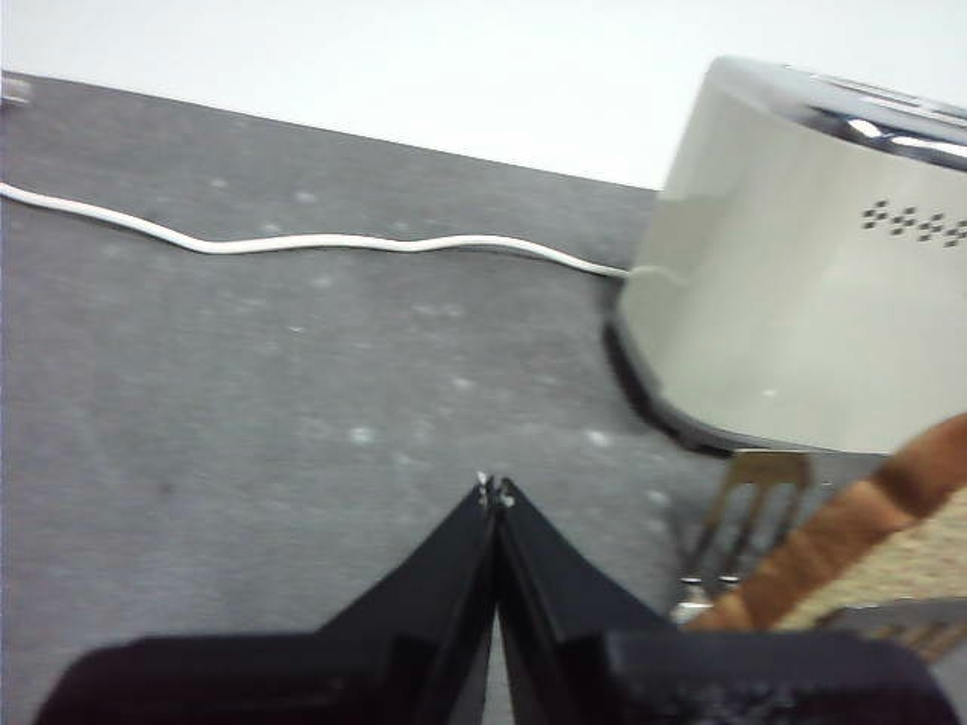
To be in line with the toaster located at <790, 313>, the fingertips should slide 13.6 cm to the right.
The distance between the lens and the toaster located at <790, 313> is 31.7 cm.
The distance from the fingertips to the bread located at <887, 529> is 9.2 cm.
